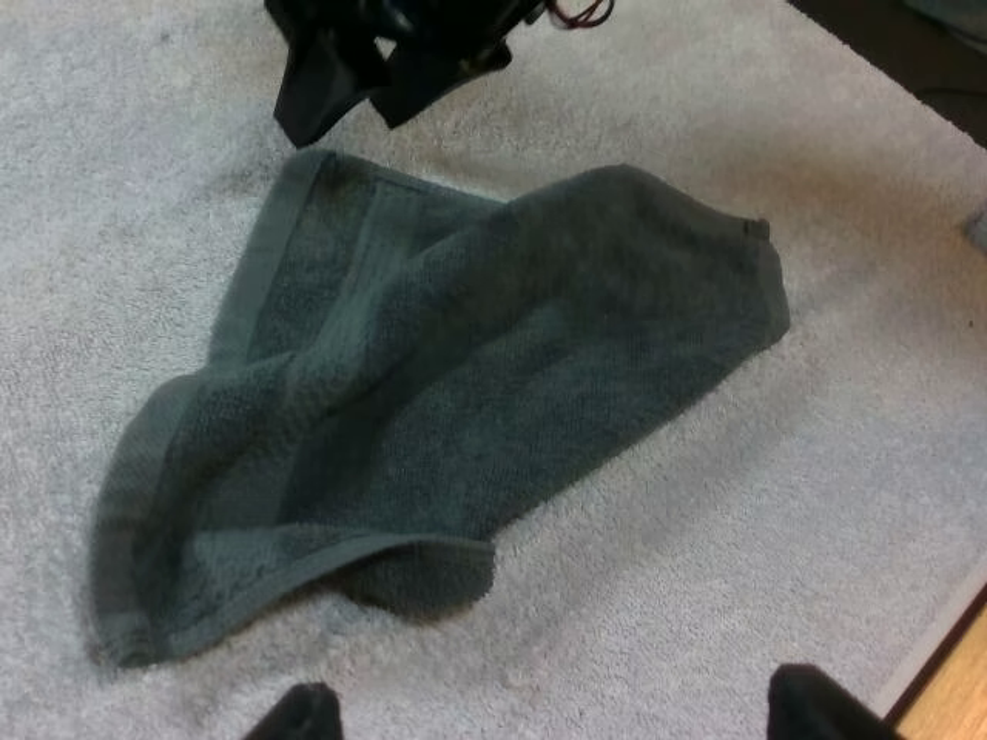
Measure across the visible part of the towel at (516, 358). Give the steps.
Real span ≈ 30.0 cm
Edge pixels: (129, 424), (789, 313)
Span in the image = √((789 - 129)² + (424 - 313)²) = 669 px
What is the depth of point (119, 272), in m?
0.386
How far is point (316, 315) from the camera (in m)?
0.394
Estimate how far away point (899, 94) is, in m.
0.585
